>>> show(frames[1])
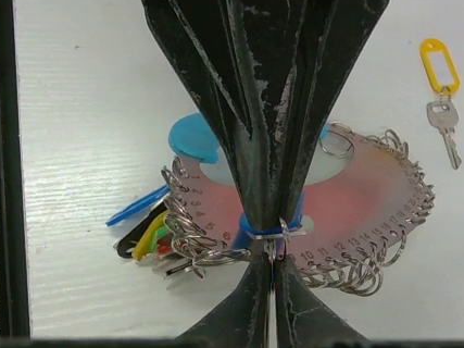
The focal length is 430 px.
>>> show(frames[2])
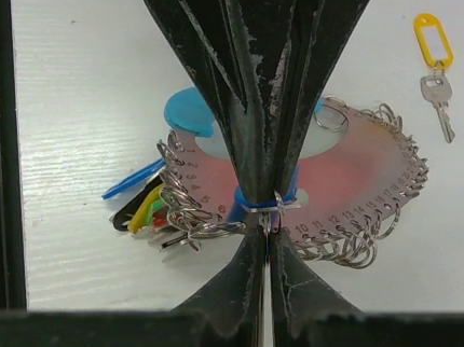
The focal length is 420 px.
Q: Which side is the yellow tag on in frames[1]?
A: Right
